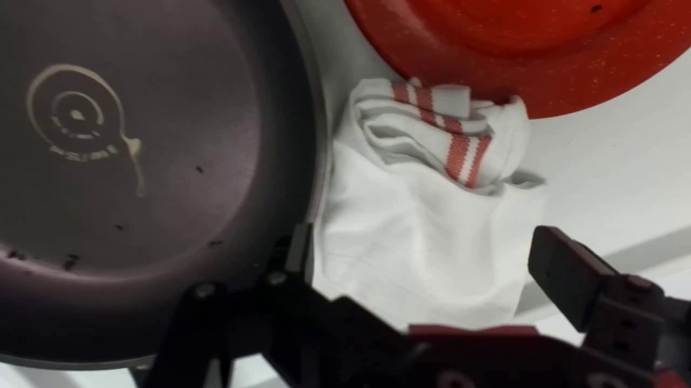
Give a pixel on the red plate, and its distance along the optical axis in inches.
<518, 64>, 10 inches
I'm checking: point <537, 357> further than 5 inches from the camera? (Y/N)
N
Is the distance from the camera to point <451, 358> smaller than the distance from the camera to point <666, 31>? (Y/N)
Y
